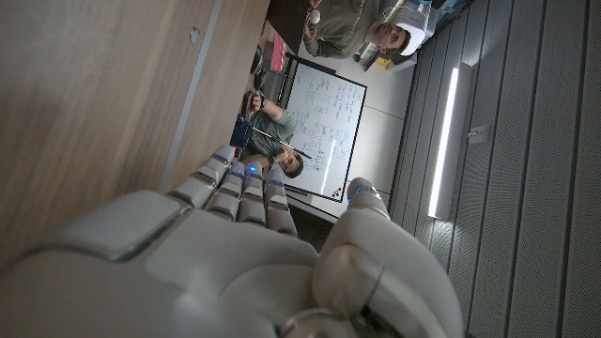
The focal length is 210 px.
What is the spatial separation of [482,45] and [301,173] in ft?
6.10

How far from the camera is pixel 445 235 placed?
1.76 m

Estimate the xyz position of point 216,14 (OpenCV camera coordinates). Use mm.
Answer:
(-102, -188, 266)

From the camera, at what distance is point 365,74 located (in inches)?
102.79

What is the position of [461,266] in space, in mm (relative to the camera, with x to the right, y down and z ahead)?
(1232, 636, 1553)

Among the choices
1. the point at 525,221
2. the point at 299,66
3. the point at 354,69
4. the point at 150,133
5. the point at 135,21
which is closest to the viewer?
the point at 135,21

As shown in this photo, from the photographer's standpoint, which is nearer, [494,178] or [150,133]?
[150,133]

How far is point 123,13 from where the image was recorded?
0.435ft

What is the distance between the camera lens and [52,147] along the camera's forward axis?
0.11 m

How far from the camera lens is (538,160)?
1.25 metres

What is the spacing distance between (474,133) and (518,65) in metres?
0.48

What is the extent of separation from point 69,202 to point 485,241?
198.7 cm

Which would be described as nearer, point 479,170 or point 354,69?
point 479,170

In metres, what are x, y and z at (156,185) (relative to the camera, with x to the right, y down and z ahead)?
(-0.147, 0.011, 0.218)

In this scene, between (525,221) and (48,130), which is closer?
(48,130)

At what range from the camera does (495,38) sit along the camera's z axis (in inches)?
66.51

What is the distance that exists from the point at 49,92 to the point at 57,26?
0.03m

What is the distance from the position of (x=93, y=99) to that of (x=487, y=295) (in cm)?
198.3

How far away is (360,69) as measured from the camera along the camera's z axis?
101.99 inches

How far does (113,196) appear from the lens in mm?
161

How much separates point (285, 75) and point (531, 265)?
2016 millimetres

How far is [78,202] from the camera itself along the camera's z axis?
0.431 feet

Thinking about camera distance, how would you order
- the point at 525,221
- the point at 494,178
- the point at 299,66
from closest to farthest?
1. the point at 525,221
2. the point at 494,178
3. the point at 299,66
